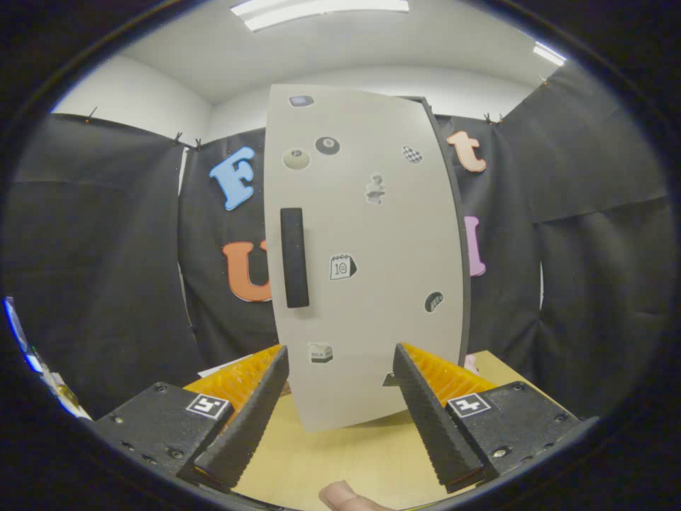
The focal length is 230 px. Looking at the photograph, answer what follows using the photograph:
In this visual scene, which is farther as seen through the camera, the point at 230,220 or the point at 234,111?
the point at 234,111

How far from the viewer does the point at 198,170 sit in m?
1.043

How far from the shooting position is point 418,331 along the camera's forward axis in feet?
1.142

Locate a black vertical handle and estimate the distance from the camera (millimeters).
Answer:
[294, 256], 274 millimeters

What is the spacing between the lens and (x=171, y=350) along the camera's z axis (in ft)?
2.528

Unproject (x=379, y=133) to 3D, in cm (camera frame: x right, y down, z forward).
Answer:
(6.7, -24.0, 34.2)

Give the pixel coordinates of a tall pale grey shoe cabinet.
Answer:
[371,284]

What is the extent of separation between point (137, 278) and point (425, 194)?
1088 millimetres

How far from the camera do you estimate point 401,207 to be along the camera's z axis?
346 mm

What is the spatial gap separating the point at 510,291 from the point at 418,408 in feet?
3.395

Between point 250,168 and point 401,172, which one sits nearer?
point 401,172

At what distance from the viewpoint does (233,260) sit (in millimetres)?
949

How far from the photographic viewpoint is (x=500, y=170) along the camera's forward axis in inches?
33.36

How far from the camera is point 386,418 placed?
1.513 ft

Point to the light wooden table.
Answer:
(357, 460)

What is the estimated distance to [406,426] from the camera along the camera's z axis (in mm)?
411

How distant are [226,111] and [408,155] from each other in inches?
87.29

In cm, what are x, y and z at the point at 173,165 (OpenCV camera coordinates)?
(-91.1, -58.2, 94.3)

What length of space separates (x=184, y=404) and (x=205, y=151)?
1450 mm

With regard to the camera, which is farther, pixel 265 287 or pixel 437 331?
pixel 265 287
